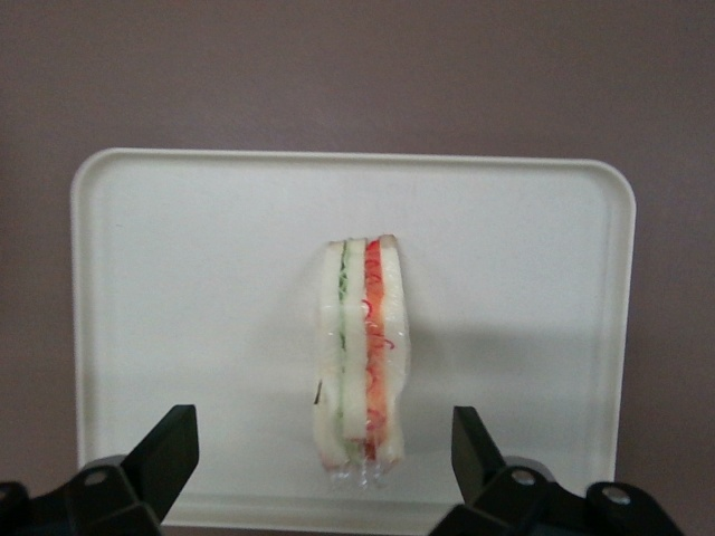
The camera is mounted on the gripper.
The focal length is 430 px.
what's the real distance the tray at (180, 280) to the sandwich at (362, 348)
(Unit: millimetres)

151 mm

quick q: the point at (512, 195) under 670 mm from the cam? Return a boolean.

true

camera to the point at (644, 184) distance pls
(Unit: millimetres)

292 mm

